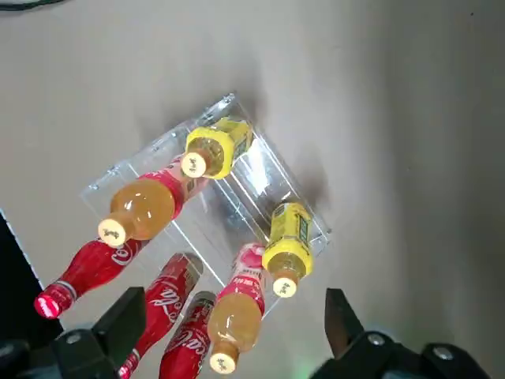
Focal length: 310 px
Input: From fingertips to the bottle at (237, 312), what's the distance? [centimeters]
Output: around 23.3 centimeters
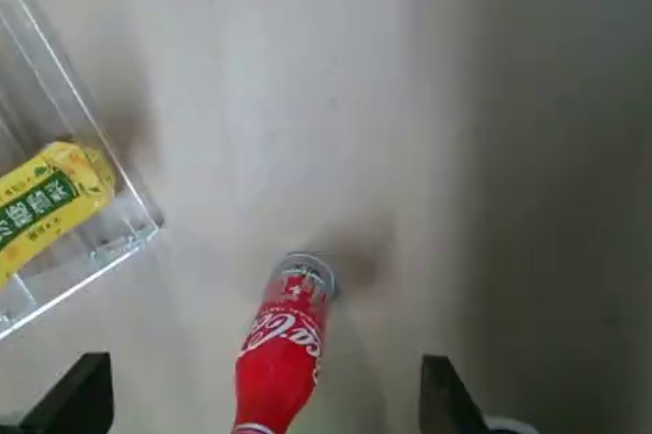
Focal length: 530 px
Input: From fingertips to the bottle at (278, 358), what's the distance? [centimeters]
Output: around 16.6 centimeters
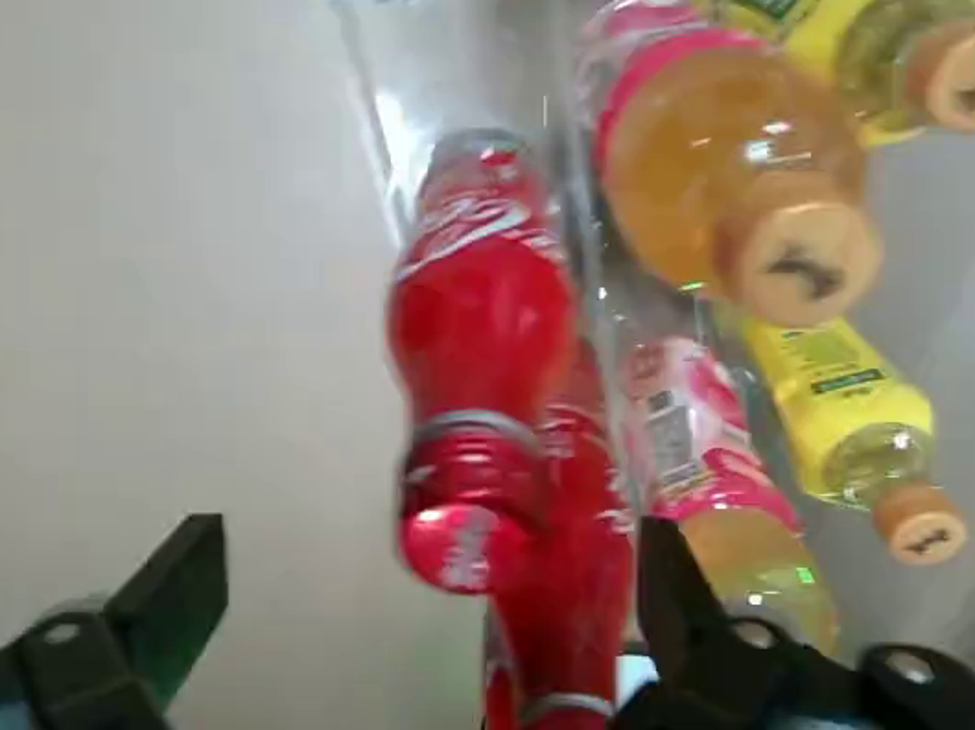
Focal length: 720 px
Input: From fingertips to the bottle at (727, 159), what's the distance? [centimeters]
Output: around 10.6 centimeters
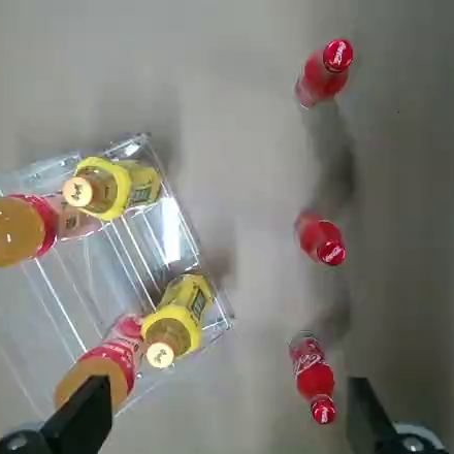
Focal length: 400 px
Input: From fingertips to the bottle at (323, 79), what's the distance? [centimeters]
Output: around 36.7 centimeters
